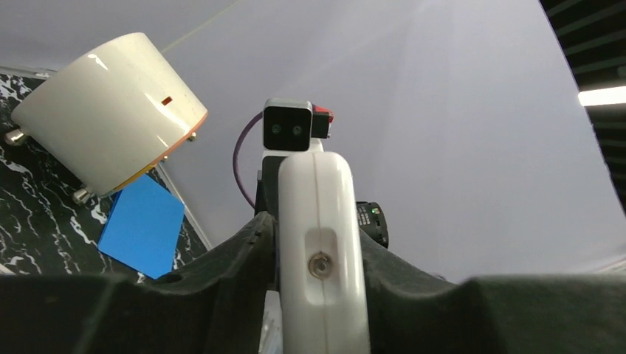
### Find the depth of the surface at (130, 249).
about 23.4 in

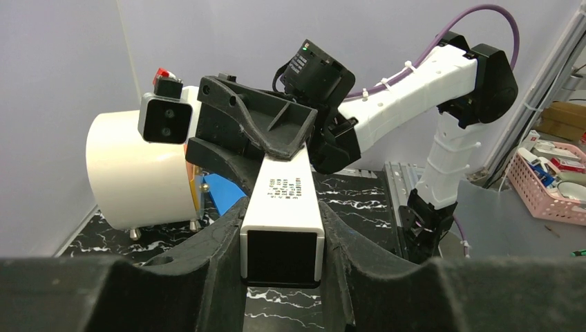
### Find the depth of the surface at (83, 77).
about 26.1 in

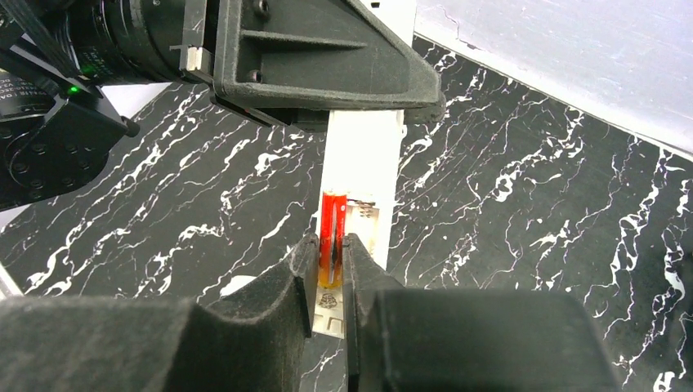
### Find the depth of the surface at (655, 169).
about 18.7 in

